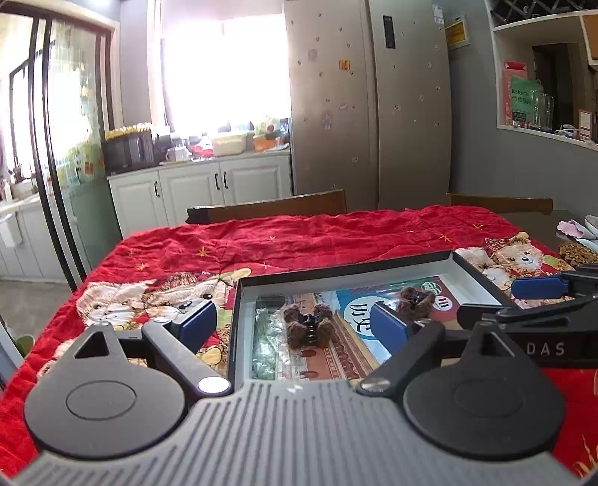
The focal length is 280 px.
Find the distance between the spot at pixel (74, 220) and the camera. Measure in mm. The depth is 1522 millimetres.
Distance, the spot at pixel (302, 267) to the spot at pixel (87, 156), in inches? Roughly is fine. The distance is about 81 inches.
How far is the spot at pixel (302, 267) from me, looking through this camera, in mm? Roughly 445 millimetres.
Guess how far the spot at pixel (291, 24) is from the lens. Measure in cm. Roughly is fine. 109 centimetres from the camera.
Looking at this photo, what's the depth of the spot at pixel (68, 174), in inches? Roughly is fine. It's about 56 inches away.
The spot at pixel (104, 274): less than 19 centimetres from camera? no
